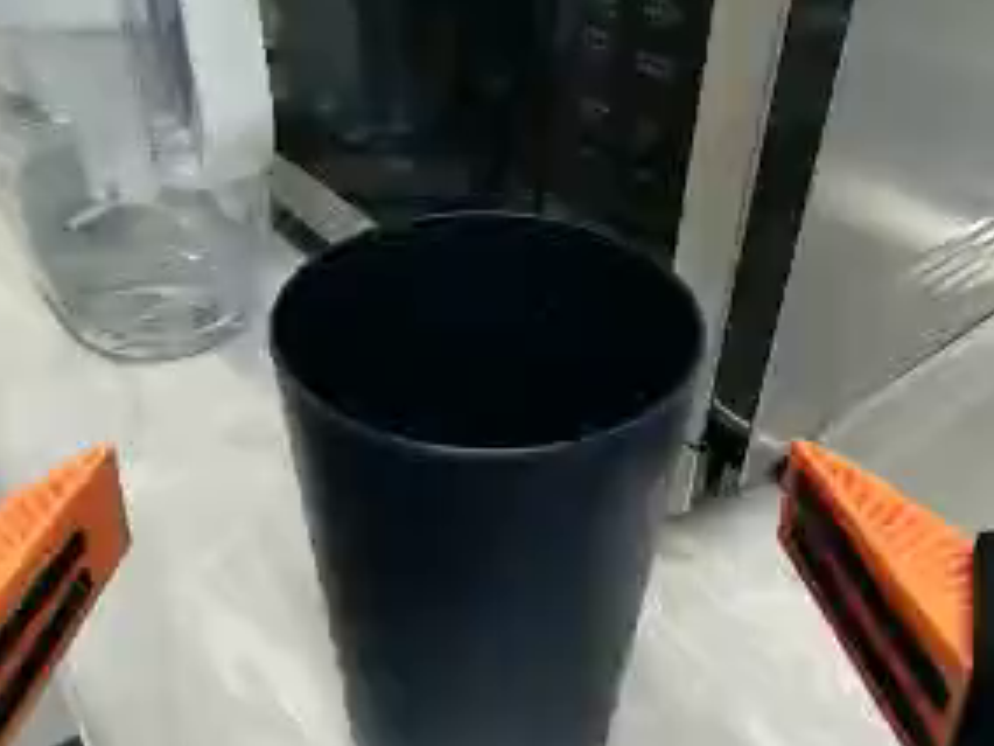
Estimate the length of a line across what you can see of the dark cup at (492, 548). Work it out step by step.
True span ≈ 7.1 cm
Endpoints: (322, 584), (662, 514)
Span in the image = √((662 − 322)² + (584 − 514)²) = 347 px
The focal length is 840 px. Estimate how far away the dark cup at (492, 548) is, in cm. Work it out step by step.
Distance = focal length × true span ÷ span in the image = 840 × 7.1 ÷ 347 = 17.2 cm
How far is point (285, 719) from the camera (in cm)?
27.3
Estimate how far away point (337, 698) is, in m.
0.28
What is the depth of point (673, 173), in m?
0.25
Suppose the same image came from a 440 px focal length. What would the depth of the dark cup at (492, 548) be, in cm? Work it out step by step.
Distance = focal length × true span ÷ span in the image = 440 × 7.1 ÷ 347 = 9.0 cm
